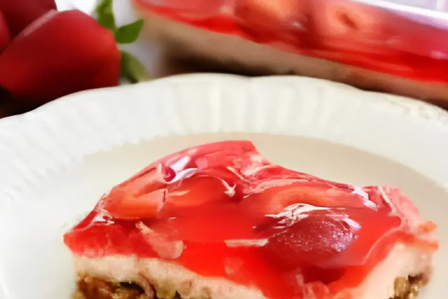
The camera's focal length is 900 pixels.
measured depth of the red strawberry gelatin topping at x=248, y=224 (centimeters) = 23
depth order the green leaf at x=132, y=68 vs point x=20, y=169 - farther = green leaf at x=132, y=68
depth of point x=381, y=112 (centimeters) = 30
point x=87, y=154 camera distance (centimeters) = 28
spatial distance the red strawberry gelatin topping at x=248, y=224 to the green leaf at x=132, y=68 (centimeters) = 15
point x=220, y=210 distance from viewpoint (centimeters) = 23
